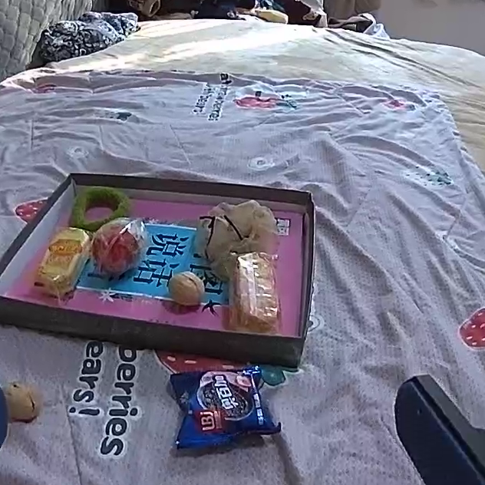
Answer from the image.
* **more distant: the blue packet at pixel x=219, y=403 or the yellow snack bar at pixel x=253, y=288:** yellow snack bar
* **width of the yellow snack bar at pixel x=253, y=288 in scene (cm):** 4.2
